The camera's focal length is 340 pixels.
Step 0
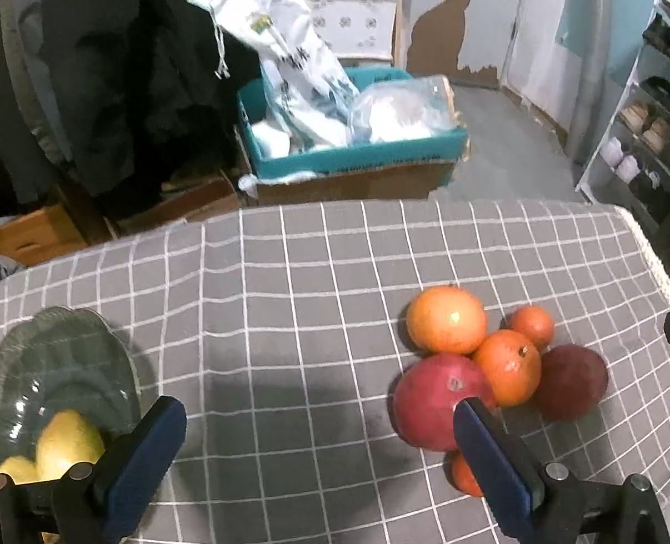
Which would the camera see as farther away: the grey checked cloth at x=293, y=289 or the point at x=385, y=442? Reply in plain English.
The grey checked cloth at x=293, y=289 is deeper.
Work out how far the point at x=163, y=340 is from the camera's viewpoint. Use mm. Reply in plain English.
About 259 mm from the camera.
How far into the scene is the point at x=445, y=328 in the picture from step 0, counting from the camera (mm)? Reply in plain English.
About 236 mm.
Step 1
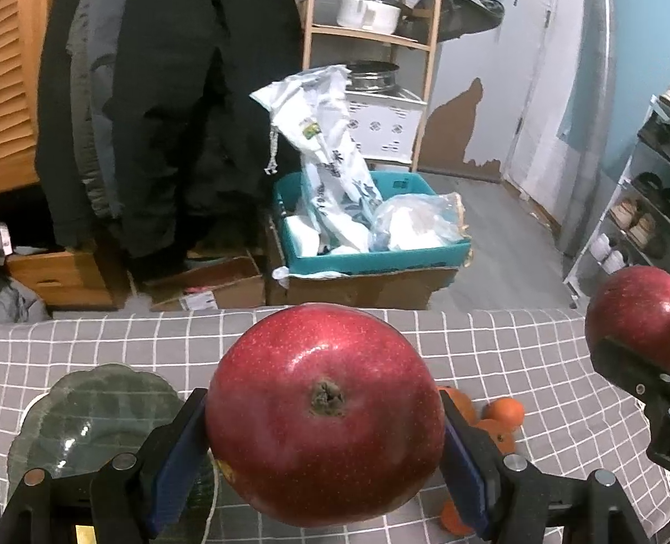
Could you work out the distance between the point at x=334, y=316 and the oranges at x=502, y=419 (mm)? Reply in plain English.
Estimated: 336 mm.
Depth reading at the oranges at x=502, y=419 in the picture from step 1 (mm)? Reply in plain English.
That's 322 mm.
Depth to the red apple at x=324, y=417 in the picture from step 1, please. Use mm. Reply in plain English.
Somewhere near 70 mm.
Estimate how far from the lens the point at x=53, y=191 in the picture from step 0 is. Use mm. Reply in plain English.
Close to 562 mm.
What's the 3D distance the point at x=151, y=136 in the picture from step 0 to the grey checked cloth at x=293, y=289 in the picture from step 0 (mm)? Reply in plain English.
470 mm or so.
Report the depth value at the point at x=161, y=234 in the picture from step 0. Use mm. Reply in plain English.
It's about 316 mm away.
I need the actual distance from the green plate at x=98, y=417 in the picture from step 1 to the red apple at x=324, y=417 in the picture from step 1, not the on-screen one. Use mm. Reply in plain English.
Estimated: 333 mm.
